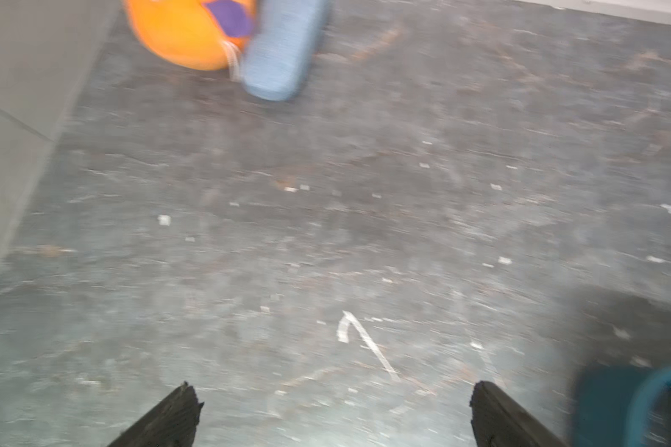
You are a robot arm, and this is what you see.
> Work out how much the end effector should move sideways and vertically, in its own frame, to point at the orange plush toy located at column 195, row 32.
You'd move 12.6 cm left and 13.1 cm up.
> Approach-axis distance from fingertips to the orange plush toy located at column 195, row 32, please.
24.9 cm along the approach axis.
